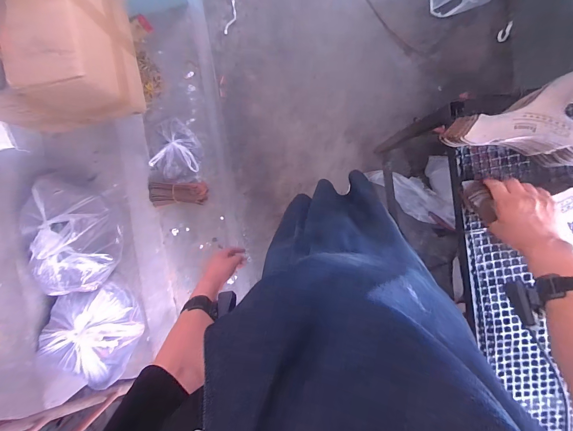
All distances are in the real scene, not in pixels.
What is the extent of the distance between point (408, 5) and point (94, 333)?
1.72m

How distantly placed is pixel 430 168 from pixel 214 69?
1.06 m

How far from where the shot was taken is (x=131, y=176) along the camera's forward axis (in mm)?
1088

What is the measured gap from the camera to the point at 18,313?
39.78 inches

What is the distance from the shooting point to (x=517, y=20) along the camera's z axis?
1.15 m

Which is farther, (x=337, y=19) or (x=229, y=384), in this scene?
(x=337, y=19)

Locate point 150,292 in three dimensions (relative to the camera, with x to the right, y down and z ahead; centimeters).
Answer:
(-50.6, 28.4, 106.4)

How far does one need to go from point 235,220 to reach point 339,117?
653mm

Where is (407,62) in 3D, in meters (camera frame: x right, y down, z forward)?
(0.525, -0.658, 1.236)

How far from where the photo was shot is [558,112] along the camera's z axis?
0.49 meters

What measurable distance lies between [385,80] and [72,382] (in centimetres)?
167.0

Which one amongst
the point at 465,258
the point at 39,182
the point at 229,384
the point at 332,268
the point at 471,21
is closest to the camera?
the point at 229,384

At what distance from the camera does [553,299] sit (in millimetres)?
384

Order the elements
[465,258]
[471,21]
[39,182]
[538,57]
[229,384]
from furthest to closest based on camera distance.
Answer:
1. [471,21]
2. [538,57]
3. [39,182]
4. [465,258]
5. [229,384]

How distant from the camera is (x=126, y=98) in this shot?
921 millimetres

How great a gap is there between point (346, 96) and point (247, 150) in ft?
1.67

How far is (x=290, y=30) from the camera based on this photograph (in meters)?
1.27

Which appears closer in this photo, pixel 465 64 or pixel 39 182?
pixel 39 182

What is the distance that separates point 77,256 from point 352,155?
1.09m

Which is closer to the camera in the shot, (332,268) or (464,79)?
(332,268)

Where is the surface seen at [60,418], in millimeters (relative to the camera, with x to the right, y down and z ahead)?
(-703, 630, 891)

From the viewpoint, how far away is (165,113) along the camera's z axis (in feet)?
3.88

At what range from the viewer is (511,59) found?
1.19 meters
